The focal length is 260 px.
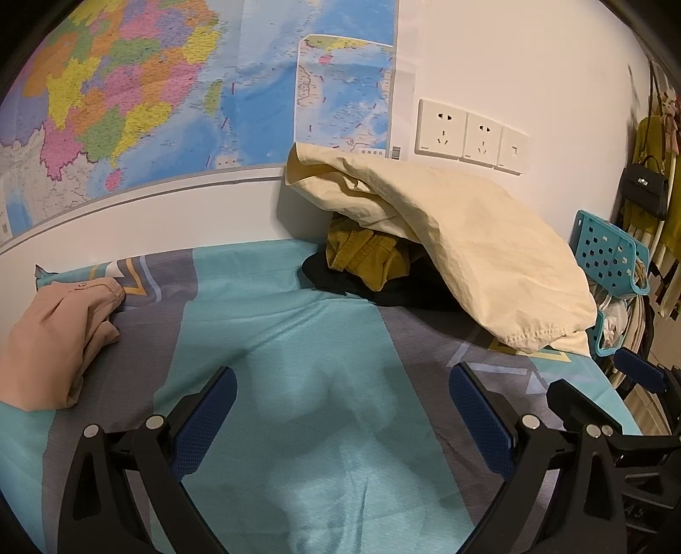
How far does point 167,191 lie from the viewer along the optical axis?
288 millimetres

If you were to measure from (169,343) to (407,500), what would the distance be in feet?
0.94

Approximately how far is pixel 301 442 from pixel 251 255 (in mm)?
268

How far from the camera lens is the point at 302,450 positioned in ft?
0.59

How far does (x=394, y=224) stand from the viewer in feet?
0.91

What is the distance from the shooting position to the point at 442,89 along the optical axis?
279mm

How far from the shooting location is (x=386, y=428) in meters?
0.20

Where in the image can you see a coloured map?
(141, 93)

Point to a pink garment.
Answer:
(55,336)

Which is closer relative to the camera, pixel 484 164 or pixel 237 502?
pixel 237 502

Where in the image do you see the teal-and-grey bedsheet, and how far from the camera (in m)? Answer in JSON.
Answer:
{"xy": [272, 323], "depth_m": 0.291}

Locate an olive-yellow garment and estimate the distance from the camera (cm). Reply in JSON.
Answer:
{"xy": [362, 253], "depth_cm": 29.5}

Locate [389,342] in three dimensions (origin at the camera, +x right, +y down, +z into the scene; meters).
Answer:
(0.054, 0.055, 0.284)

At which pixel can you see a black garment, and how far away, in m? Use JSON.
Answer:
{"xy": [340, 277], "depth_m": 0.317}

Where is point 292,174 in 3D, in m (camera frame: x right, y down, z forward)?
(-0.056, -0.136, 0.276)

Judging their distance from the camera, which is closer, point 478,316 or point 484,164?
point 478,316

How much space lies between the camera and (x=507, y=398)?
0.22 metres

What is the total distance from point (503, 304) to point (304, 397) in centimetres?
22.9

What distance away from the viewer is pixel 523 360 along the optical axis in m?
0.26

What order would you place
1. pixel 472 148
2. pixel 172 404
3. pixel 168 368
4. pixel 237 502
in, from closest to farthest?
pixel 237 502 < pixel 172 404 < pixel 168 368 < pixel 472 148

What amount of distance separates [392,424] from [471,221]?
246 mm

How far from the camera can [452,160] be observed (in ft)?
1.15
